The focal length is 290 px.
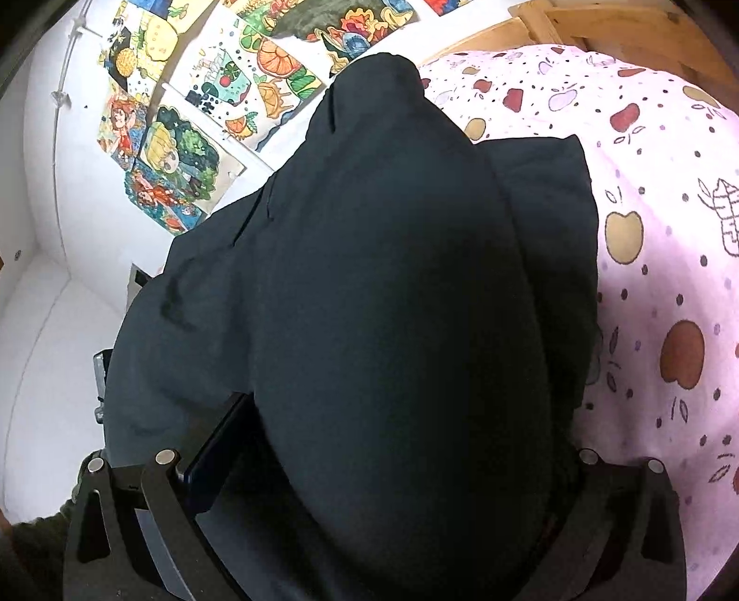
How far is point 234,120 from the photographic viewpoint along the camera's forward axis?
1.833 feet

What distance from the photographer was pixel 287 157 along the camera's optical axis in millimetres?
644

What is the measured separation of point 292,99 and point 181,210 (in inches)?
22.48

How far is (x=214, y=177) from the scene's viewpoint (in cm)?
70.3

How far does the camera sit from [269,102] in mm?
524

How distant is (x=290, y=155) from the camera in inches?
25.07

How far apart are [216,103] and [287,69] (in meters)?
0.214

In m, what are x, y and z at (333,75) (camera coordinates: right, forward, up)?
(-0.076, 0.466, 0.469)

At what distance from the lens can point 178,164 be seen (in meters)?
0.665

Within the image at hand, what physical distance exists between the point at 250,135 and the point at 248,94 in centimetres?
11.3

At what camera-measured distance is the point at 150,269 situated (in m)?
1.133

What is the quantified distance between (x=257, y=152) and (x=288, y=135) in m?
0.106

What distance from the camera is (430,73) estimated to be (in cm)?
22.5

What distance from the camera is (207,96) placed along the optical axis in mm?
500

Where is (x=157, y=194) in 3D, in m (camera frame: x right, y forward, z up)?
(-0.734, 0.759, 0.376)

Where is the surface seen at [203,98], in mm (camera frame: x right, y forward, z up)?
(-418, 504, 512)
